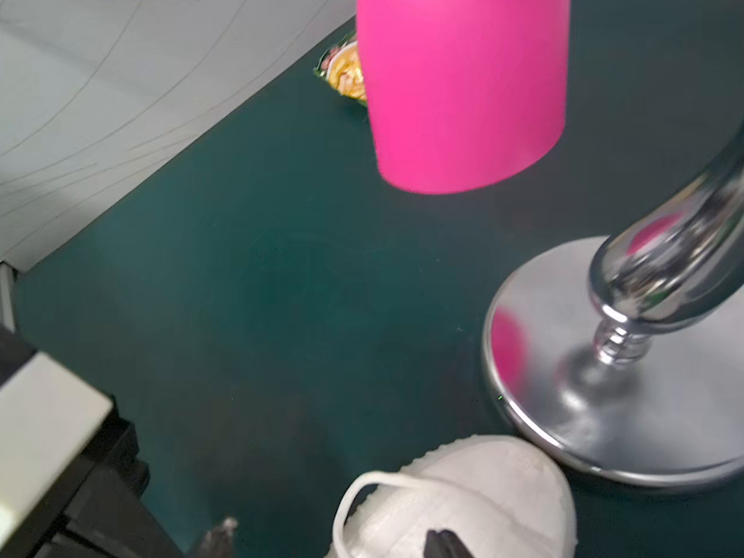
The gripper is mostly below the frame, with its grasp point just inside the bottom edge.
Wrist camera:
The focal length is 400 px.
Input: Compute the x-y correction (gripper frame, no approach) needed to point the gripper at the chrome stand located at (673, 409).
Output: 18.4 centimetres right, then 3.8 centimetres down
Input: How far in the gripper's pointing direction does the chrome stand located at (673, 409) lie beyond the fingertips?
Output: approx. 10.5 centimetres
